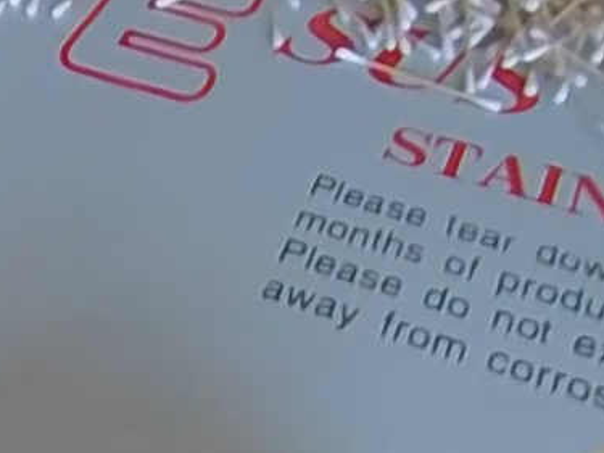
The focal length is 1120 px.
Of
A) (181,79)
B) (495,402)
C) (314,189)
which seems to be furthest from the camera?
(181,79)

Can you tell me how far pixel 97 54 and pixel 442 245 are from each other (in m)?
0.173

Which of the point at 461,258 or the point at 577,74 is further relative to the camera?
the point at 577,74

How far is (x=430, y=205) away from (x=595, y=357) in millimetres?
83

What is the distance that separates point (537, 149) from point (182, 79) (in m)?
0.148

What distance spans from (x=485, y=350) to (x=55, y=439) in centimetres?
19.7

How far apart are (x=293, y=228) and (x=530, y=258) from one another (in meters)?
0.086

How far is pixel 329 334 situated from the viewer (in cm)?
39.2

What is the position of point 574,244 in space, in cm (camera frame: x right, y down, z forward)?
(10.0, 0.6, 42.4)

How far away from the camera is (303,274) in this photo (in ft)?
1.318

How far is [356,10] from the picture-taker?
0.509 meters

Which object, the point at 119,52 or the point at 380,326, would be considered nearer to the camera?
the point at 380,326

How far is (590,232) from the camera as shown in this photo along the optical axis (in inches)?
16.86

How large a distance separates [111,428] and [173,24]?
7.03 inches

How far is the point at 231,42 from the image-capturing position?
1.623 feet

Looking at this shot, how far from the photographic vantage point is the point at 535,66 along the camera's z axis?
480mm

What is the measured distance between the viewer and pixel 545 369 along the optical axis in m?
0.384

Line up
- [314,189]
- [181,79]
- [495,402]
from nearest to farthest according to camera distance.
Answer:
1. [495,402]
2. [314,189]
3. [181,79]

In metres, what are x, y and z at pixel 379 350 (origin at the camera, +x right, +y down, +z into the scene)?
(0.026, 0.042, 0.388)

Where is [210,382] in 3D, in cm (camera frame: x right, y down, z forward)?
(-3.5, 5.9, 42.6)

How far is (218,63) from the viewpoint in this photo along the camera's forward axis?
491mm

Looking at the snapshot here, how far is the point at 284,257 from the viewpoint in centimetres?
40.6

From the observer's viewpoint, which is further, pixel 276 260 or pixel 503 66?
pixel 503 66
